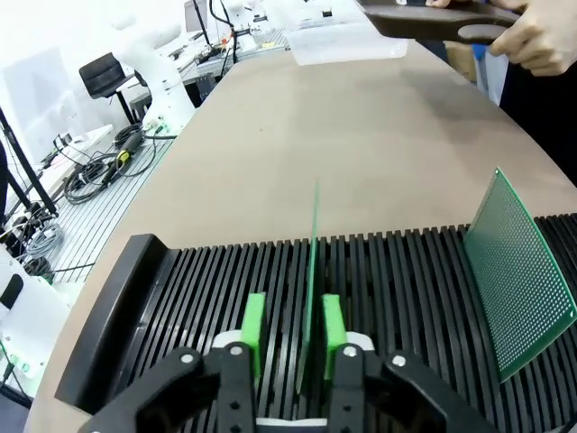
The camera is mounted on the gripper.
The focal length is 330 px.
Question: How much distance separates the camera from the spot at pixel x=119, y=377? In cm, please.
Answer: Roughly 20.6 cm.

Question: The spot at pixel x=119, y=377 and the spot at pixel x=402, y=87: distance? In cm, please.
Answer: Roughly 62.0 cm.

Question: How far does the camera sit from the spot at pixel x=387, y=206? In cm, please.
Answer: Roughly 31.9 cm.

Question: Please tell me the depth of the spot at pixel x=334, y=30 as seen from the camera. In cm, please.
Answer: Roughly 66.8 cm.

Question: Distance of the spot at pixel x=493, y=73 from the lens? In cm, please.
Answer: Roughly 175.9 cm.

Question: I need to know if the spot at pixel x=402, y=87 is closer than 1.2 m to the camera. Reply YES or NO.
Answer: YES.

